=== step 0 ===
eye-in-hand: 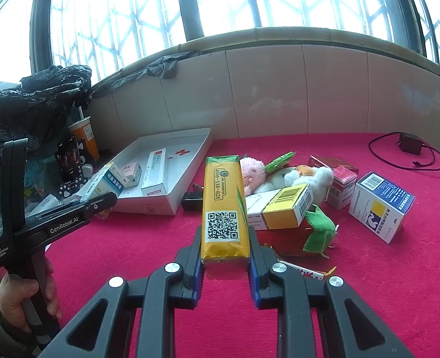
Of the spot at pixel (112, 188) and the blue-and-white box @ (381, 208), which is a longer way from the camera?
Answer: The spot at pixel (112, 188).
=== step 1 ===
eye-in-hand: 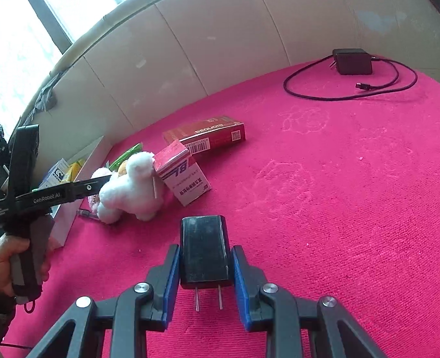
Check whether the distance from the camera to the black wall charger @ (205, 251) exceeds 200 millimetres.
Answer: Nope.
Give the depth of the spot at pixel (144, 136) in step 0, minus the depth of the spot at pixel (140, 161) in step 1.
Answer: 424 millimetres.
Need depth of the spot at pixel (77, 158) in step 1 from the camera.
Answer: 468 millimetres.
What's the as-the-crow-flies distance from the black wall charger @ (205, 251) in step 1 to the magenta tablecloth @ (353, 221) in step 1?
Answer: 99 millimetres.
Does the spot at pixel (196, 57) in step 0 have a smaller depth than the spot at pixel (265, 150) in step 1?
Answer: Nope.
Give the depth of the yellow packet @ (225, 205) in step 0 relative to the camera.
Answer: 104 millimetres.
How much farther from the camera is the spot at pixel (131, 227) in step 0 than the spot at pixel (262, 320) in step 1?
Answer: 223 millimetres.
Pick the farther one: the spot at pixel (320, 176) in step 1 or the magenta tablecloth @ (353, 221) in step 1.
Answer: The spot at pixel (320, 176) in step 1.
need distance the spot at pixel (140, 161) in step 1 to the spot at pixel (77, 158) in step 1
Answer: 464 millimetres.
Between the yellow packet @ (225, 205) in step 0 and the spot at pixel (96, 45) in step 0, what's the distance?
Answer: 1054 millimetres.
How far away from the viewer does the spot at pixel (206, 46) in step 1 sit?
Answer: 341 millimetres.
